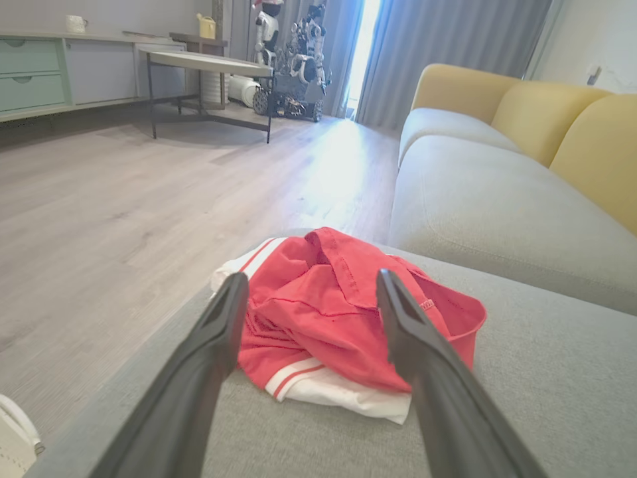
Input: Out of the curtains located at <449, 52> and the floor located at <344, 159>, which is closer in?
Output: The floor
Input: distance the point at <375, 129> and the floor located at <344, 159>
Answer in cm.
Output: Around 136.1 centimetres
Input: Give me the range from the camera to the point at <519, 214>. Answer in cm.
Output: Around 71.5 centimetres
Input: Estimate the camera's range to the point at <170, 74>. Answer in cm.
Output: Around 230.4 centimetres
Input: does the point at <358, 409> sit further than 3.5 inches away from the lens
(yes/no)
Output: Yes
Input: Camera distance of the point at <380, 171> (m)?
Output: Around 2.144 metres
